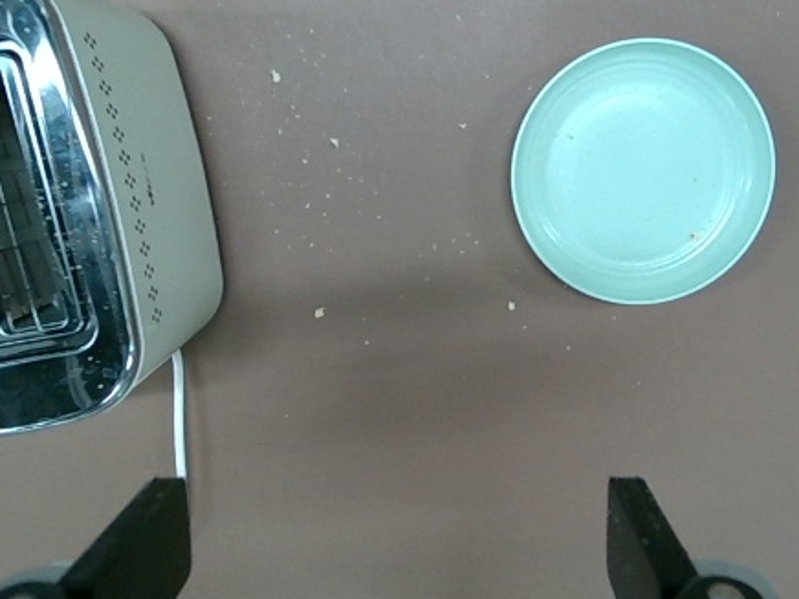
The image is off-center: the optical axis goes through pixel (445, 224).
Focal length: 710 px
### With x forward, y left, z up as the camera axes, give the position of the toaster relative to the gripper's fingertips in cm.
(19.2, 19.3, 12.9)

